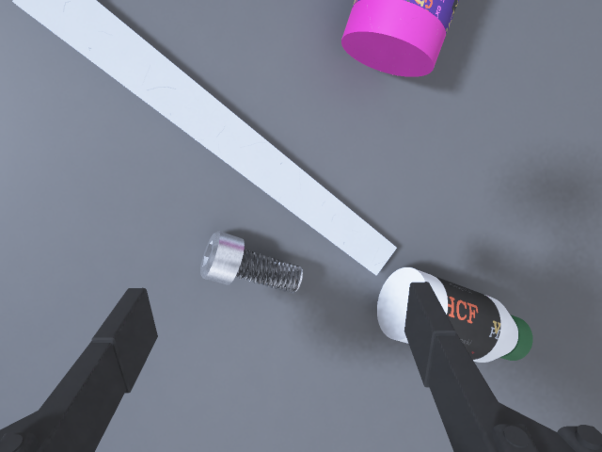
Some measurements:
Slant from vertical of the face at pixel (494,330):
73°
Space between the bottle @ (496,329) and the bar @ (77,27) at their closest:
1 cm
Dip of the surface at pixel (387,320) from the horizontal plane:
90°
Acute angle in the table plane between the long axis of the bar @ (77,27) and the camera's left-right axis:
39°
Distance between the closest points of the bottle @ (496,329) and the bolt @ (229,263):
6 cm
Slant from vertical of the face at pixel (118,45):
90°
